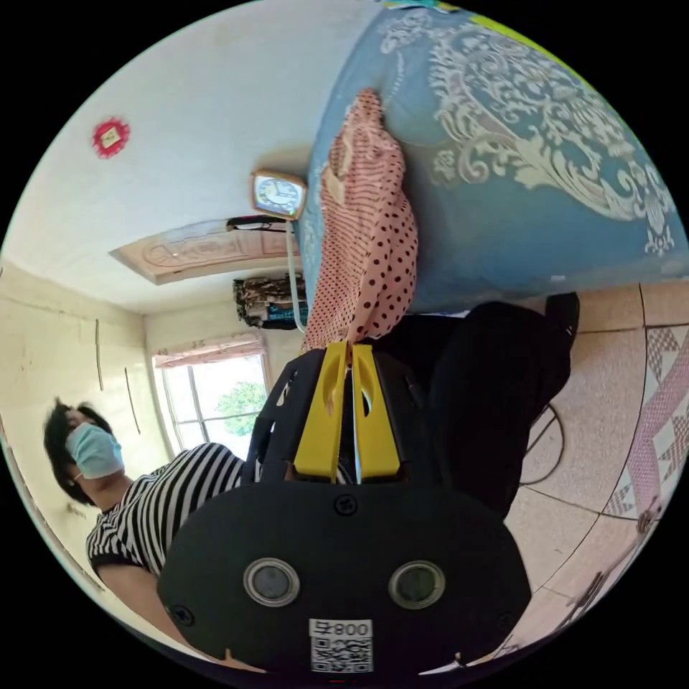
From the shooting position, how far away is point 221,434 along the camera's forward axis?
3001 mm

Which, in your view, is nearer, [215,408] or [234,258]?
[234,258]

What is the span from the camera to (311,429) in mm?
71

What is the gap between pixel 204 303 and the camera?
8.911 ft

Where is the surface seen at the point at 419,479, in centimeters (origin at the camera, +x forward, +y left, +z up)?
(5.4, -2.4, -4.1)

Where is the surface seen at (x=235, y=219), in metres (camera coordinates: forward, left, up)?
(1.176, 0.800, 0.963)

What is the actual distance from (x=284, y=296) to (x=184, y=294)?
5.002 ft

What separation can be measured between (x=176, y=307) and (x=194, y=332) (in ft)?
1.731

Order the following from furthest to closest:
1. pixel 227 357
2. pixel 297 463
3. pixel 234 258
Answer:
pixel 227 357, pixel 234 258, pixel 297 463

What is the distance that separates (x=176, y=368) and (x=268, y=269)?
2.396 meters

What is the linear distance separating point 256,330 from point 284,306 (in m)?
0.856

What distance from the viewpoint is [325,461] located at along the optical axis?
61mm

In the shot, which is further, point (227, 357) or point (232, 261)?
point (227, 357)

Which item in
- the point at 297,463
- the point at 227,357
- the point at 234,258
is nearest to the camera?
the point at 297,463

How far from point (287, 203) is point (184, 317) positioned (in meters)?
2.744

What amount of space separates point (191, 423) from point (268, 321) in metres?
2.369

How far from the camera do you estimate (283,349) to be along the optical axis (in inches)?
121.24

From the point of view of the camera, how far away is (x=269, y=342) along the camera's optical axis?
3.008 metres

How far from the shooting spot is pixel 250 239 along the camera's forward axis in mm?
1588

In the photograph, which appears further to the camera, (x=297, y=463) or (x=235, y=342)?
(x=235, y=342)

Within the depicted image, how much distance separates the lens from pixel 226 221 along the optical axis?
1186mm

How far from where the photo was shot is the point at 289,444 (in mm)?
65

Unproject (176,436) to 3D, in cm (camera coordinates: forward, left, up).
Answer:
(263.6, 296.5, -151.7)
